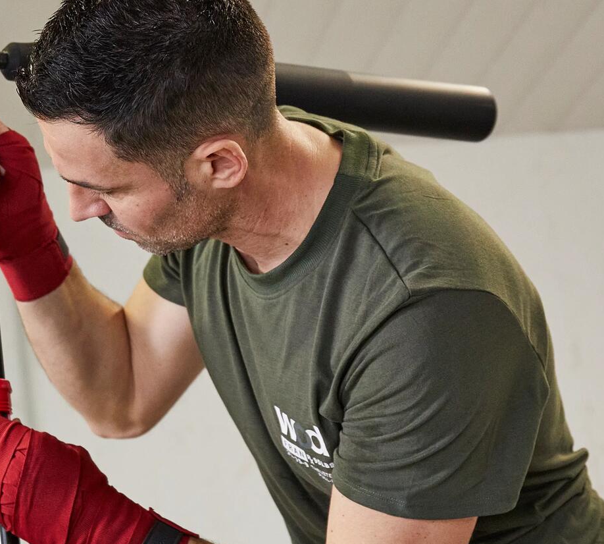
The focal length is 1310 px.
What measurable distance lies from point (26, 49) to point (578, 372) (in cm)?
215

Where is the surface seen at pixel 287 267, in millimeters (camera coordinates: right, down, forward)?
(-14, -5, 1368)

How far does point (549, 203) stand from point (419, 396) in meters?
2.13

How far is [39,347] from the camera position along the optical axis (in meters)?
1.59

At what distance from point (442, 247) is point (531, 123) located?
205cm

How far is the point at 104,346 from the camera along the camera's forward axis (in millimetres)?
1649

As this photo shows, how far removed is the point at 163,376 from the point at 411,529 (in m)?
0.54

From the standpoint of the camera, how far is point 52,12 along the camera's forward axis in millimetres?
2563

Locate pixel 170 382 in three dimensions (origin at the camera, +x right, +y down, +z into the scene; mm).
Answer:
(-170, 144, 1725)

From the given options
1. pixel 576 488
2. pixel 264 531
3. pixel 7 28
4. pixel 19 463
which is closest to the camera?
pixel 19 463

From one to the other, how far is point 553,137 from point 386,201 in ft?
6.85

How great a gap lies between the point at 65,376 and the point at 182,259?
0.20 metres

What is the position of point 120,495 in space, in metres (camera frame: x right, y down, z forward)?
(-0.17, 0.22, 1.29)

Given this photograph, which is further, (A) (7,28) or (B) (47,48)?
(A) (7,28)

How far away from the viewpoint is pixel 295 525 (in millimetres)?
1609

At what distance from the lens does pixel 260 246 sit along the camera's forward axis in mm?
1397

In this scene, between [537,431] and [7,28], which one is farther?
[7,28]

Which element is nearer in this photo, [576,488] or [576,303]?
[576,488]

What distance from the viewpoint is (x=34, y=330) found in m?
1.58

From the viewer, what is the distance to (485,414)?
1.27 metres

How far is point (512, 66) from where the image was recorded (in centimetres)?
297

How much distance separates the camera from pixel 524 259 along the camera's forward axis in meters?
3.28

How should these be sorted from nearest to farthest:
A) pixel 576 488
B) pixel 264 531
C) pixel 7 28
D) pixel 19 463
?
pixel 19 463 < pixel 576 488 < pixel 7 28 < pixel 264 531
